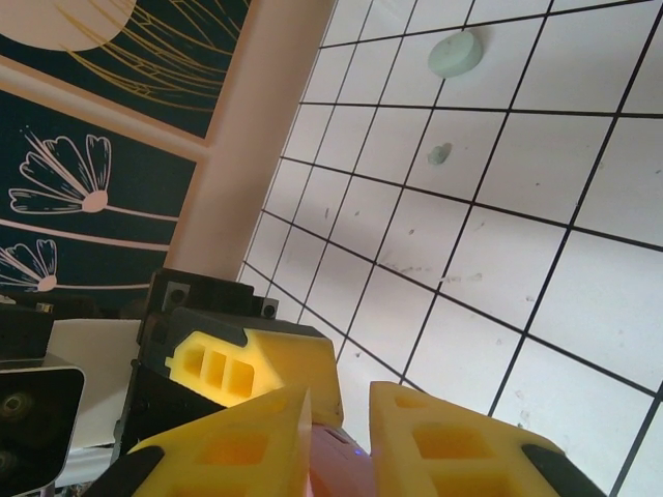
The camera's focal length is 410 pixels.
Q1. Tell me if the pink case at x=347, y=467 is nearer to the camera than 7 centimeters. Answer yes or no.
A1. no

